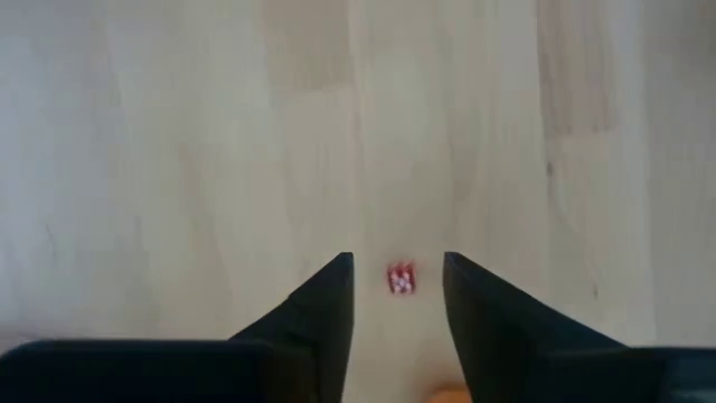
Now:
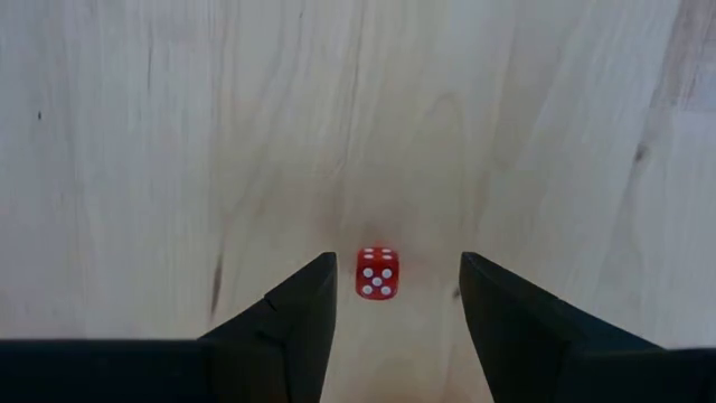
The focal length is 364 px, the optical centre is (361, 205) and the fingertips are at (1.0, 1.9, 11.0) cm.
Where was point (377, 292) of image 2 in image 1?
[403, 290]
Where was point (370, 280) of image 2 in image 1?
[397, 281]
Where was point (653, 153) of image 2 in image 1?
[558, 170]
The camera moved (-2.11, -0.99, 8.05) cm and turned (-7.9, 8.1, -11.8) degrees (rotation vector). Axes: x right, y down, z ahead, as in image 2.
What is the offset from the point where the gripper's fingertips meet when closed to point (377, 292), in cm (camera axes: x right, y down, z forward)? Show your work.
Match in image 1: (403, 290)
Lens distortion: small
Corrected for the turn = (403, 290) rotated by (7.9, -8.1, 11.8) degrees = (339, 240)
Shift in y = 240 - 292 = -52 px
Pixels from centre = 240 - 205 = 35 px
Depth = (focal length * move down - pixels from centre * move ahead) / shift = (364 * (-0.99) - 35 * 8.05) / (-52) = (-360.36 - 281.75) / (-52) = -642.11 / (-52) = 12.3 cm
Right of the camera = (x - centre x) * depth / focal length = (377 - 361) * 12.3 / 364 = 0.5 cm
Down from the camera = (y - centre y) * depth / focal length = (292 - 205) * 12.3 / 364 = 2.9 cm
From the fingertips = (right, down, depth) - fingertips = (0.5, 2.9, 12.3) - (1.0, 1.9, 11.0) = (-0.5, 1.0, 1.3) cm
Is that point where the fingertips would close? maybe
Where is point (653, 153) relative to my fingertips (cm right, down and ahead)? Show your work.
Match in image 1: (558, 170)
Lens distortion: small
Corrected for the turn = (558, 170) rotated by (7.9, -8.1, 11.8) degrees = (506, 157)
Shift in x = 506 - 653 = -147 px
Pixels from centre = 506 - 361 = 145 px
Depth = (focal length * move right - pixels from centre * move ahead) / shift = (364 * (-2.11) - 145 * 8.05) / (-147) = (-768.04 - 1167.25) / (-147) = -1935.29 / (-147) = 13.2 cm
Right of the camera ~ 10.8 cm
Down from the camera ~ -1.9 cm
From the fingertips = (right, down, depth) - fingertips = (10.8, -1.9, 13.2) - (1.0, 1.9, 11.0) = (9.8, -3.8, 2.2) cm
Is that point where the fingertips would close? no
